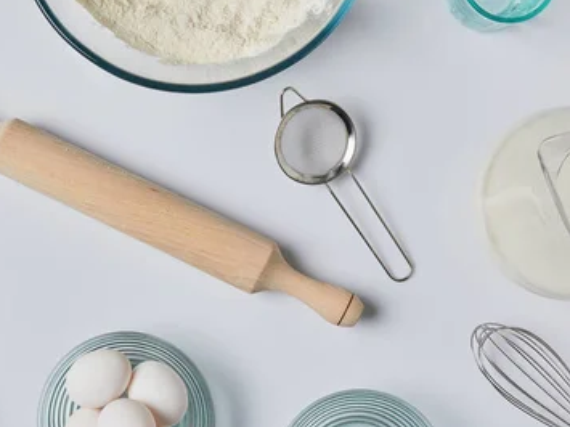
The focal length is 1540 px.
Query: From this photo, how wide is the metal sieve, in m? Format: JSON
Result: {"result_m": 0.06}
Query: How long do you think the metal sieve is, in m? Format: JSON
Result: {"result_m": 0.18}
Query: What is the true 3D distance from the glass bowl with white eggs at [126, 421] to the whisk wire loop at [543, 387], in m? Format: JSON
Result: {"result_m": 0.35}
